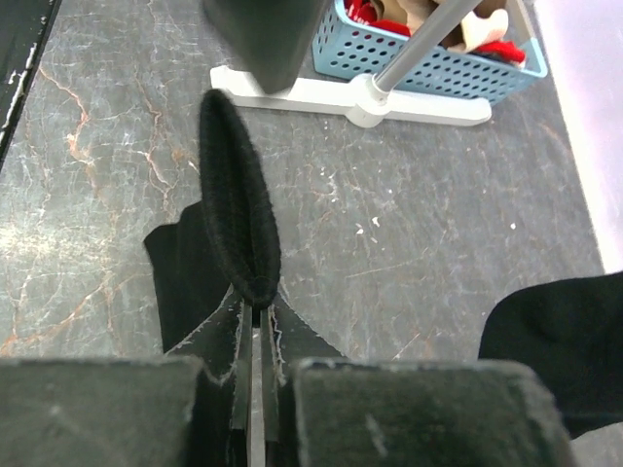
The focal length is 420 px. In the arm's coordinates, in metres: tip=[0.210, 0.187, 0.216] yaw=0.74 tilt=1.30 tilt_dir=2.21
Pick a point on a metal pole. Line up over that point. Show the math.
Metal pole: at (415, 46)
Where the gripper would land: (258, 282)
Error right in the image ~ 0.192 m
Error up in the image ~ 0.280 m
Image right, in the arm's axes = (cos(yaw), sin(yaw)) = (cos(0.74), sin(0.74)) = (0.738, 0.674)
Image up, in the arm's axes = (-sin(yaw), cos(yaw)) = (-0.674, 0.738)
Move = error right * image right + error up * image up = 0.192 * (0.738, 0.674) + 0.280 * (-0.674, 0.738) = (-0.047, 0.336) m
New position = tip + move = (0.210, 0.187) + (-0.047, 0.336) = (0.163, 0.523) m
Distance to move = sqrt((-0.047)**2 + 0.336**2) = 0.339 m
Lined up to begin with (within 0.02 m)? 0.339 >= 0.02, so no
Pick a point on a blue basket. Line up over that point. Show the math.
Blue basket: at (354, 48)
Where the gripper would land: (258, 282)
Error right in the image ~ 0.162 m
Error up in the image ~ 0.319 m
Image right, in the arm's axes = (cos(yaw), sin(yaw)) = (cos(0.74), sin(0.74)) = (0.738, 0.674)
Image up, in the arm's axes = (-sin(yaw), cos(yaw)) = (-0.674, 0.738)
Move = error right * image right + error up * image up = 0.162 * (0.738, 0.674) + 0.319 * (-0.674, 0.738) = (-0.095, 0.345) m
New position = tip + move = (0.210, 0.187) + (-0.095, 0.345) = (0.115, 0.532) m
Distance to move = sqrt((-0.095)**2 + 0.345**2) = 0.358 m
Lined up to begin with (within 0.02 m)? 0.358 >= 0.02, so no
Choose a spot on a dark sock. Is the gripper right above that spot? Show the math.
Dark sock: at (587, 328)
Where the gripper would land: (258, 282)
Error right in the image ~ 0.146 m
Error up in the image ~ -0.010 m
Image right, in the arm's axes = (cos(yaw), sin(yaw)) = (cos(0.74), sin(0.74)) = (0.738, 0.674)
Image up, in the arm's axes = (-sin(yaw), cos(yaw)) = (-0.674, 0.738)
Move = error right * image right + error up * image up = 0.146 * (0.738, 0.674) + (-0.010) * (-0.674, 0.738) = (0.114, 0.091) m
New position = tip + move = (0.210, 0.187) + (0.114, 0.091) = (0.324, 0.278) m
Distance to move = sqrt(0.114**2 + 0.091**2) = 0.146 m
Lined up (within 0.02 m)? 0.146 >= 0.02, so no
